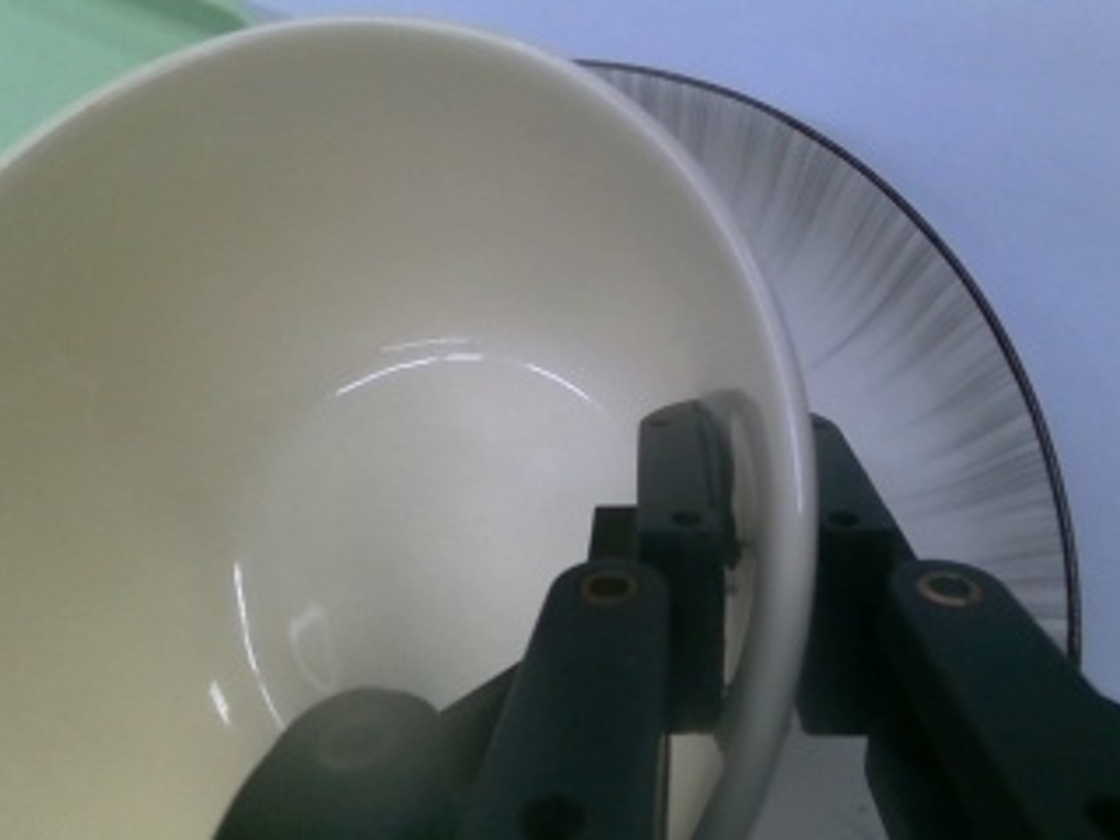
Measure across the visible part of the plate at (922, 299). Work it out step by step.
True size ≈ 11.2 cm
Opposite edges: (726, 92), (1080, 630)
Apparent size = √((1080 − 726)² + (630 − 92)²) = 644 px
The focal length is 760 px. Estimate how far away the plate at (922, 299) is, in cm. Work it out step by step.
Depth = focal length × true size / apparent size = 760 × 11.2 / 644 = 13.2 cm
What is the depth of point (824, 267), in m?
0.143
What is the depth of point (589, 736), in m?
0.053
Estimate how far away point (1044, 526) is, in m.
0.126
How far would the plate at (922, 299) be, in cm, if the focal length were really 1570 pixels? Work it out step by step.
Depth = focal length × true size / apparent size = 1570 × 11.2 / 644 = 27.3 cm
